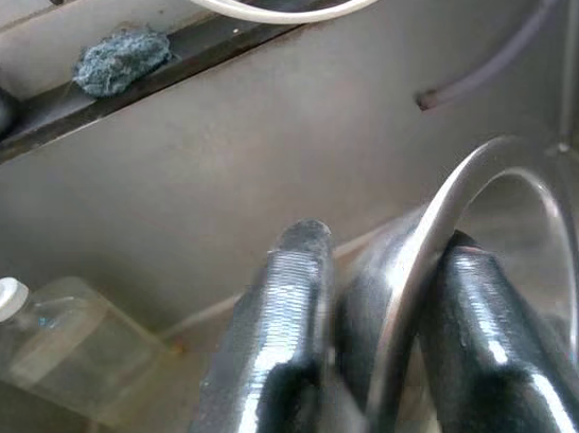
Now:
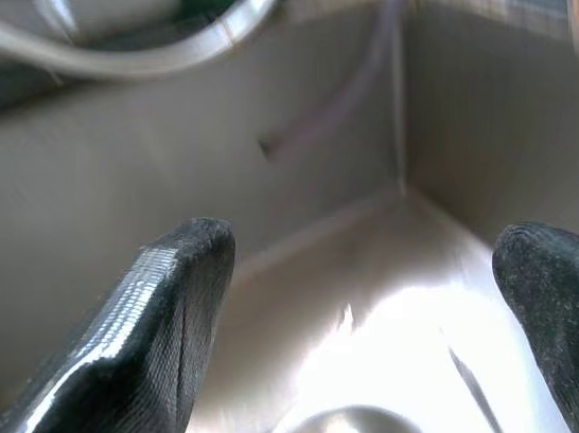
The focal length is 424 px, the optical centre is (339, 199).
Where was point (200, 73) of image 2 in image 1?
[367, 23]
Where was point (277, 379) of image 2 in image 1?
hidden
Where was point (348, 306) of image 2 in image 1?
hidden
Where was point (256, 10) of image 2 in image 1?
out of view
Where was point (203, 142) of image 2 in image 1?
[363, 94]
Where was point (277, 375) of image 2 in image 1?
hidden
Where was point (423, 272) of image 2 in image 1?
out of view
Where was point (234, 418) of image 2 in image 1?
hidden
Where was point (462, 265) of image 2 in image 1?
out of view
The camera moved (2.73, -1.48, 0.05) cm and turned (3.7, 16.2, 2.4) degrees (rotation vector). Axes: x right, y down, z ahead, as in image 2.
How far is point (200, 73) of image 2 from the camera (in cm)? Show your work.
Match in image 1: (367, 23)
Lens distortion: small
Corrected for the turn = (367, 23) rotated by (-3.7, -16.2, -2.4) degrees = (239, 52)
Disparity in x = 239 - 200 = 39 px
Pixels from centre = 239 - 339 = -100 px
Depth = (focal length * move right - pixels from centre * move ahead) / disparity = (424 * 2.73 - (-100) * 0.05) / 39 = (1157.52 - (-5)) / 39 = 1162.52 / 39 = 29.8 cm
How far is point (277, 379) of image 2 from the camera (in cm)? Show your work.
Match in image 1: hidden, so can't triangulate
Depth by eye ~ 34.3 cm
